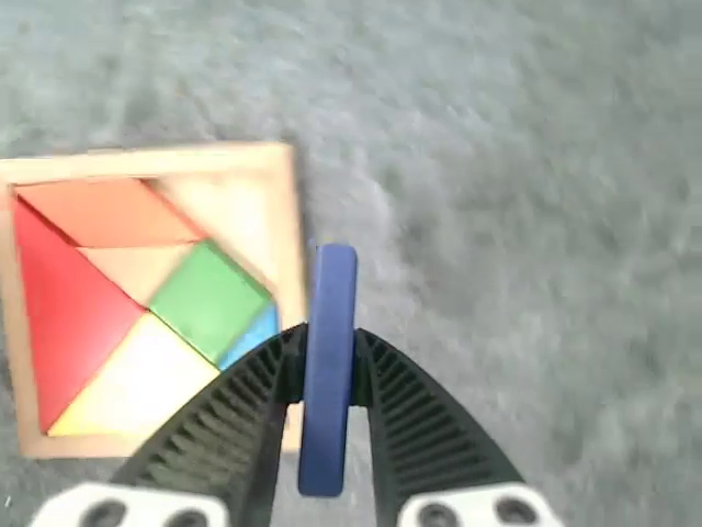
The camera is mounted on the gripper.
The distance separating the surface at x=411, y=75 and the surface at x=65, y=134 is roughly 14.4 cm.
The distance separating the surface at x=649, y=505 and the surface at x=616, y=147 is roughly 15.0 cm.
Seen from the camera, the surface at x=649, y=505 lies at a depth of 20.9 cm.
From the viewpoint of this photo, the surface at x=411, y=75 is 19.7 cm away.
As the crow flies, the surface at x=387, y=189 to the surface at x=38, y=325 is 15.3 cm.
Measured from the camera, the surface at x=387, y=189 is 20.1 cm away.
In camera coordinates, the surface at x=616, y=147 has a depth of 19.6 cm.
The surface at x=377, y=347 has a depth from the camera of 12.2 cm.
